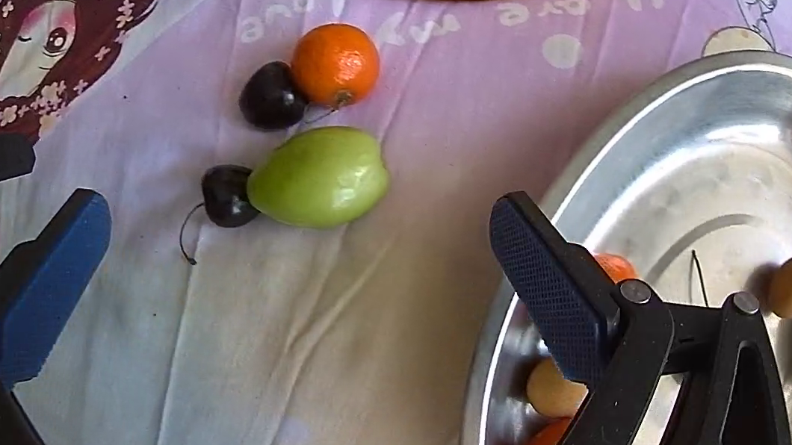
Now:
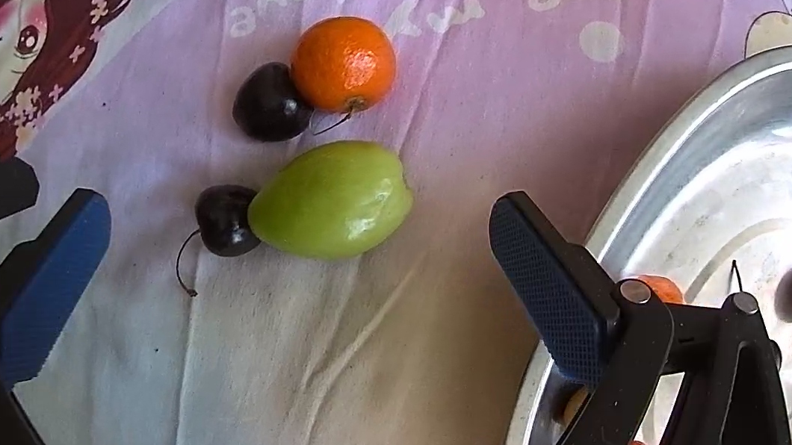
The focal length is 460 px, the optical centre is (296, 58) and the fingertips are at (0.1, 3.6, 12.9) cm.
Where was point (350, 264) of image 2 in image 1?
[334, 236]
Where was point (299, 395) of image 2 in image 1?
[282, 357]
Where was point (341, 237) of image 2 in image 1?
[327, 205]
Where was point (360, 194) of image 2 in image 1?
[344, 169]
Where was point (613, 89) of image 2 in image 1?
[572, 91]
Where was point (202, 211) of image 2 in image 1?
[207, 186]
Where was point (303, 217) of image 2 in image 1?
[294, 184]
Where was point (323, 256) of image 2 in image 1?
[310, 224]
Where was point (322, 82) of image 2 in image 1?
[315, 75]
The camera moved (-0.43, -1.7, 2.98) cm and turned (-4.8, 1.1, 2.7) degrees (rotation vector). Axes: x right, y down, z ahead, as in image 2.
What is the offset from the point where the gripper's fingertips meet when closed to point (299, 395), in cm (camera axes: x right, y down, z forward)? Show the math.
Same point in image 1: (282, 357)
Lens distortion: too large to triangulate
Depth ≈ 13.6 cm
Right of the camera ≈ 0.1 cm
Down from the camera ≈ 12.4 cm
From the fingertips = (right, down, depth) − fingertips = (0.1, 12.4, 13.6) − (0.1, 3.6, 12.9) = (0.0, 8.8, 0.7) cm
Between the fingers? no
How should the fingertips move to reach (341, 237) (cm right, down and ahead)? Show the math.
Same point in image 1: (327, 205)
Lens distortion: small
Corrected for the turn = (327, 205) rotated by (4.8, -1.1, -2.7) degrees = (323, 162)
Shift in y = 162 − 237 = -75 px
Pixels from centre = 162 − 58 = 104 px
Depth = (focal length × move down − pixels from centre × move ahead) / shift = (460 × (-1.7) − 104 × 2.98) / (-75) = (-782 − 309.92) / (-75) = -1091.92 / (-75) = 14.6 cm
Right of the camera ≈ 1.5 cm
Down from the camera ≈ 6.0 cm
From the fingertips = (right, down, depth) − fingertips = (1.5, 6.0, 14.6) − (0.1, 3.6, 12.9) = (1.4, 2.4, 1.7) cm
Between the fingers? no
